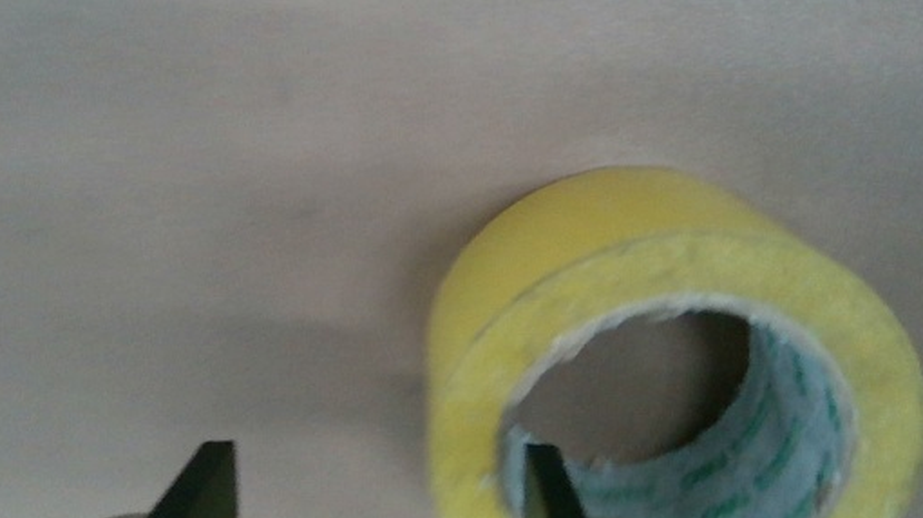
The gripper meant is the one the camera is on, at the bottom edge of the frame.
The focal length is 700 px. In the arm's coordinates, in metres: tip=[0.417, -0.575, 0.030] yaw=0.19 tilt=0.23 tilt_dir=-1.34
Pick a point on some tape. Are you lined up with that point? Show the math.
Tape: pixel (467, 446)
Where the gripper would land: (384, 415)
Error right in the picture ≈ 0.020 m
Error up in the picture ≈ 0.026 m (measured in the arm's xy plane; from this camera angle, the point appears below the landing spot)
Picture right, in the arm's axes = (cos(yaw), sin(yaw)) = (cos(0.19), sin(0.19)) = (0.982, 0.189)
Picture up, in the arm's axes = (-sin(yaw), cos(yaw)) = (-0.189, 0.982)
Move = error right · picture right + error up · picture up = 0.020 · (0.982, 0.189) + 0.026 · (-0.189, 0.982) = (0.015, 0.029) m
Target = tip + move = (0.417, -0.575) + (0.015, 0.029) = (0.432, -0.546) m
Length of the move = √(0.015² + 0.029²) = 0.033 m
Lined up (within 0.02 m)? 0.033 ≥ 0.02, so no
